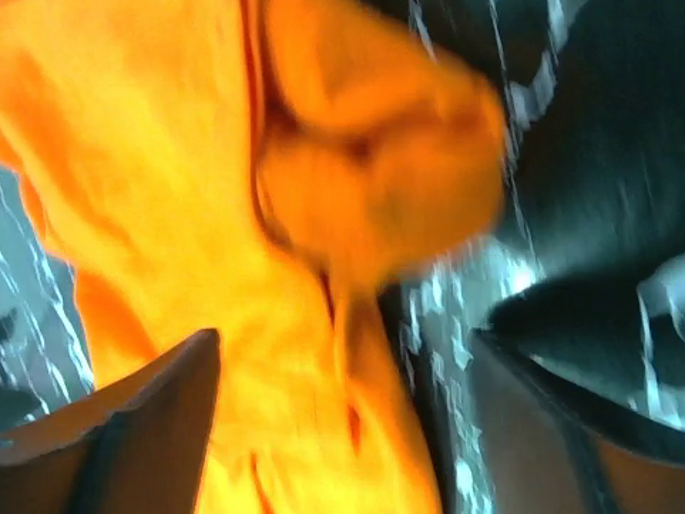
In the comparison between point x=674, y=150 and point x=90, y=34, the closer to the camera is point x=674, y=150.
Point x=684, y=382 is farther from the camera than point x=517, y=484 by 2 centimetres.
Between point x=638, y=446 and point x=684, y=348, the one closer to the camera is point x=638, y=446.
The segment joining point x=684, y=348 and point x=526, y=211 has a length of 5 centimetres.
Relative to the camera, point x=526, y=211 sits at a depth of 13 centimetres.
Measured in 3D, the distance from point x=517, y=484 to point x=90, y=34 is 16 centimetres.
